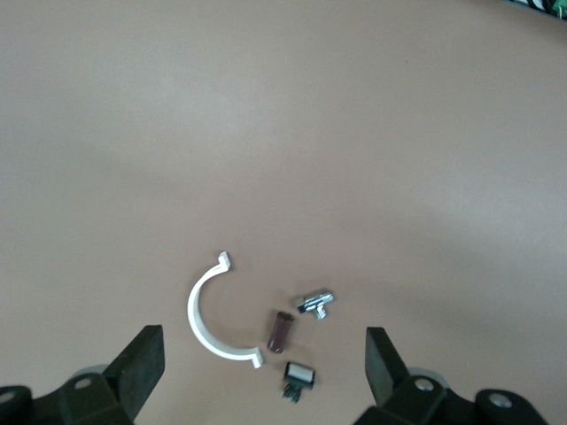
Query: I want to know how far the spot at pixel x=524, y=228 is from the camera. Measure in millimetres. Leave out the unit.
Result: 516
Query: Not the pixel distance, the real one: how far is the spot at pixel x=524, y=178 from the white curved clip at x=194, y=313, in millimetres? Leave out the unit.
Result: 555
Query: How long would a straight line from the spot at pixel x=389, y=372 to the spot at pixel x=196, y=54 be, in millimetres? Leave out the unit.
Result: 540
